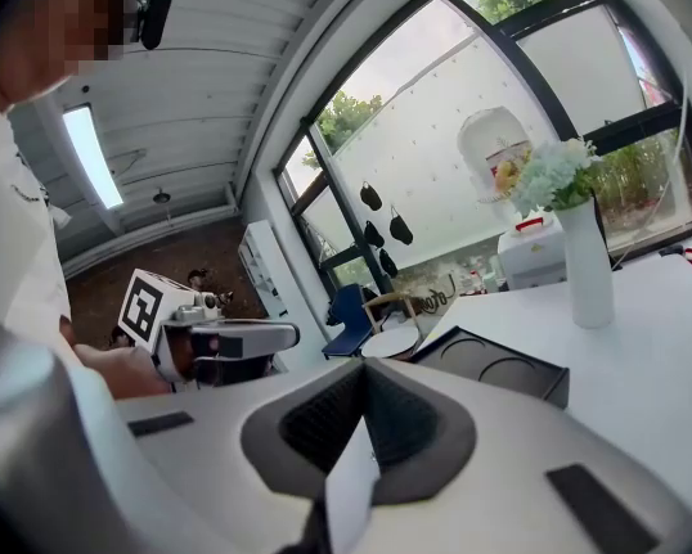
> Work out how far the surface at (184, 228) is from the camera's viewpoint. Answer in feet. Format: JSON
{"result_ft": 8.3}
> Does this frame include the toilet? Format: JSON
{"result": false}
